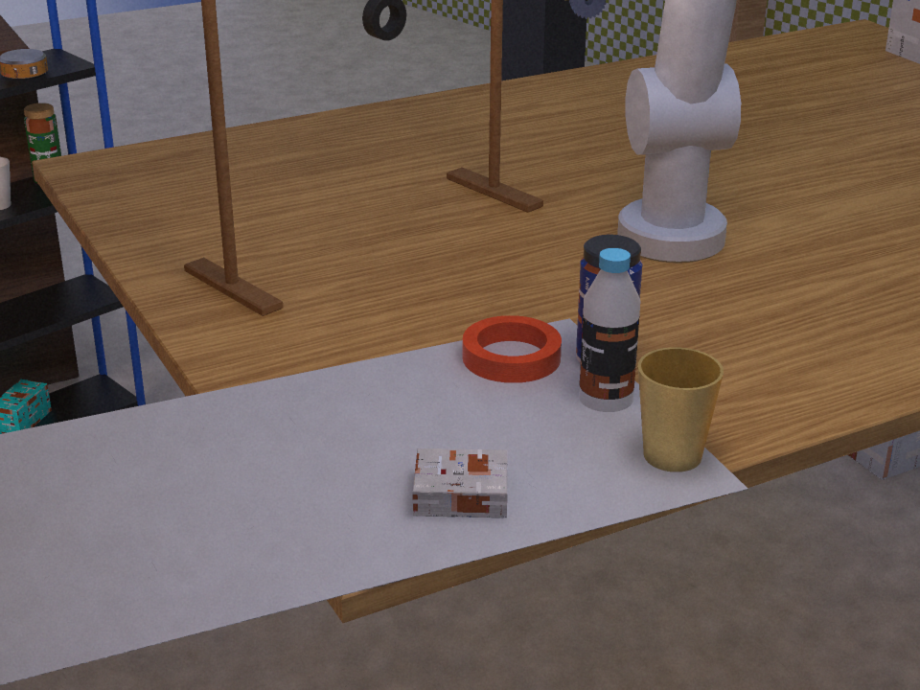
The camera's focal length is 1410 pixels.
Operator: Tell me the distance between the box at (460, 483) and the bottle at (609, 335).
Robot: ~0.8 ft.
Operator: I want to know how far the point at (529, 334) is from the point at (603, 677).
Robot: ~3.1 ft.
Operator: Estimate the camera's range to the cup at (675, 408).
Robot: ~4.3 ft.
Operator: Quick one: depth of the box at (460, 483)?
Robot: ~4.2 ft.
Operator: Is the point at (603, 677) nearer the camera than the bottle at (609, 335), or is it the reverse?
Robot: The bottle at (609, 335).
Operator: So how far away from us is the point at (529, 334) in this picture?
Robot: ~5.1 ft.
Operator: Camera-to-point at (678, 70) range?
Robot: ~5.4 ft.
